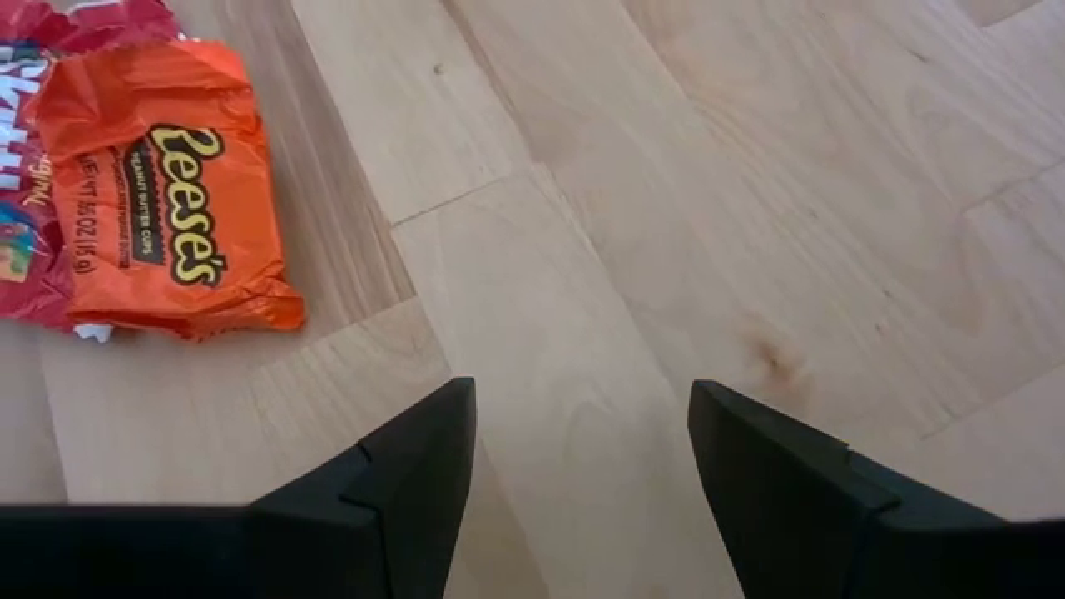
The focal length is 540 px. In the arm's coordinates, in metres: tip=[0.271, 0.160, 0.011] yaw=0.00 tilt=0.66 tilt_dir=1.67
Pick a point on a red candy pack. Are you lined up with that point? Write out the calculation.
Red candy pack: at (42, 34)
Going straight down, the gripper lands at: (588, 406)
Gap right in the image ~ -0.135 m
Gap up in the image ~ 0.090 m
Image right, in the arm's axes = (cos(yaw), sin(yaw)) = (cos(0.00), sin(0.00)) = (1.000, 0.000)
Image up, in the arm's axes = (-sin(yaw), cos(yaw)) = (0.000, 1.000)
Move = gap right * image right + gap up * image up = -0.135 * (1.000, 0.000) + 0.090 * (0.000, 1.000) = (-0.135, 0.090) m
New position = tip + move = (0.271, 0.160) + (-0.135, 0.090) = (0.136, 0.250) m
Length of the move = sqrt((-0.135)**2 + 0.090**2) = 0.162 m
Lined up (within 0.02 m)? 0.162 >= 0.02, so no
